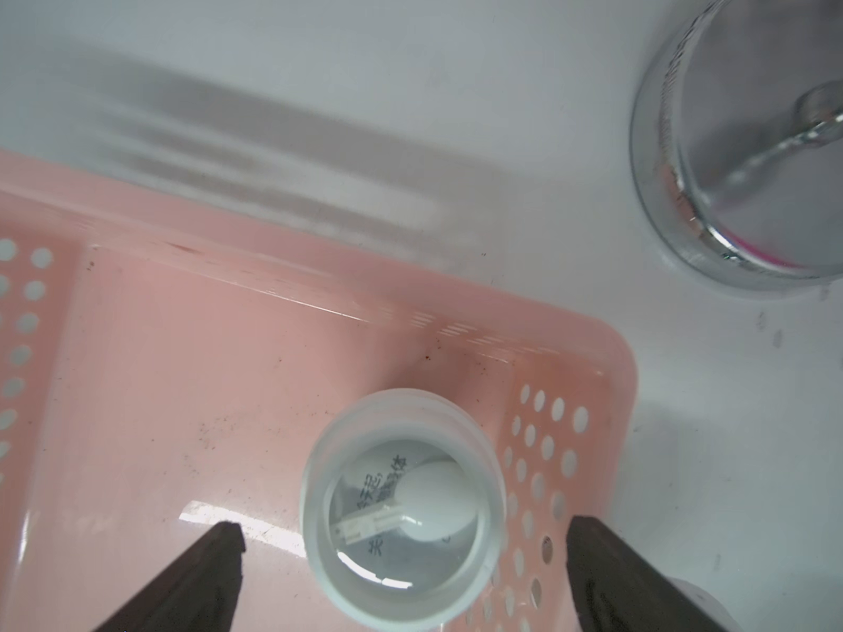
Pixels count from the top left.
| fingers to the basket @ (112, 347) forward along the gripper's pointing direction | 10.0 cm. |
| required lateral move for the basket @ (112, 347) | Left. |
